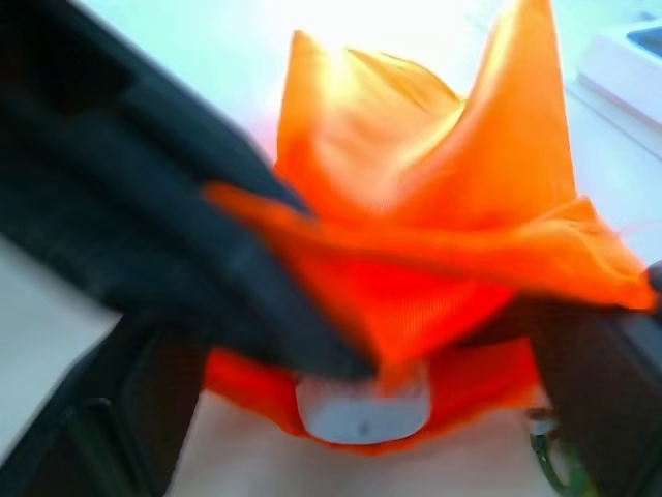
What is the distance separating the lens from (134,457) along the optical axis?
0.198 feet

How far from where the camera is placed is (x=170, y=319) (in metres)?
0.064

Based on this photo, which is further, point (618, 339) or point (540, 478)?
point (540, 478)

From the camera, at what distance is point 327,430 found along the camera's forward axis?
9.1cm

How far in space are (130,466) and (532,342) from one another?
0.073 m

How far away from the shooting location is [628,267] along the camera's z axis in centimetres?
6.7

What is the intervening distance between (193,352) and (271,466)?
0.039 metres

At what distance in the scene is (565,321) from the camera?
70 mm

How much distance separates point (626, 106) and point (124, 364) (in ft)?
0.975

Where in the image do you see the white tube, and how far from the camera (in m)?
(361, 410), 0.090 m

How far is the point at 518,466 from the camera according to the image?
107 mm

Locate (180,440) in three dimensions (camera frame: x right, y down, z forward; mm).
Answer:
(-26, 34, 72)

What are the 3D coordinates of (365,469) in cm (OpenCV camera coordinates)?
(1.0, 5.5, 10.1)

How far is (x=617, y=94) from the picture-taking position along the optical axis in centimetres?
24.7

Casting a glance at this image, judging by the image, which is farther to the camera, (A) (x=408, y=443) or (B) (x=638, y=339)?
(A) (x=408, y=443)

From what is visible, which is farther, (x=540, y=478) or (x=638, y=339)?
(x=540, y=478)

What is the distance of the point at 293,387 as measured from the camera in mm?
95

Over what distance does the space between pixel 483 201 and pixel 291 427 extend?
0.068 metres

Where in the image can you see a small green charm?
(541, 448)
